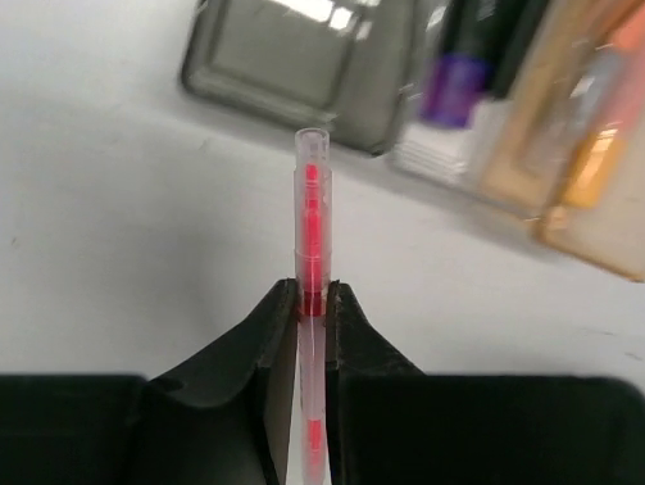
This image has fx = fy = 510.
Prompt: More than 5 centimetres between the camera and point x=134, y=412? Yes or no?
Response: No.

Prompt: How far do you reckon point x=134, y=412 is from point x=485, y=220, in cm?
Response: 28.1 centimetres.

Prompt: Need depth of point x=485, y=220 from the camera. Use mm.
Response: 293 millimetres.

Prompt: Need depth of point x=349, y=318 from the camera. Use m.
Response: 0.111 metres.

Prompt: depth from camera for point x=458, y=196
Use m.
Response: 0.283 metres.

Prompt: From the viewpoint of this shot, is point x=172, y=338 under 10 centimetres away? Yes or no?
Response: No.

